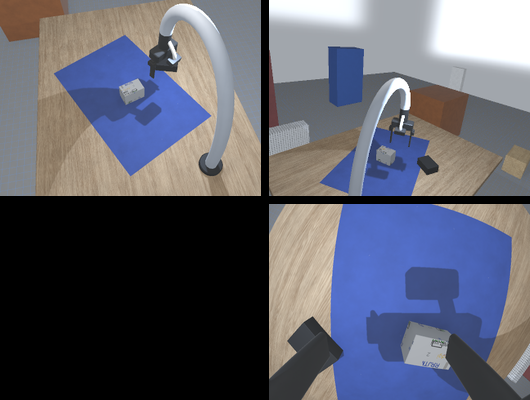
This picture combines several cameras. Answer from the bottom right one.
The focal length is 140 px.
Operator: Tell me the gap between the fingertips and the box at <425, 346>. Measure in cm.
Robot: 15.2 cm
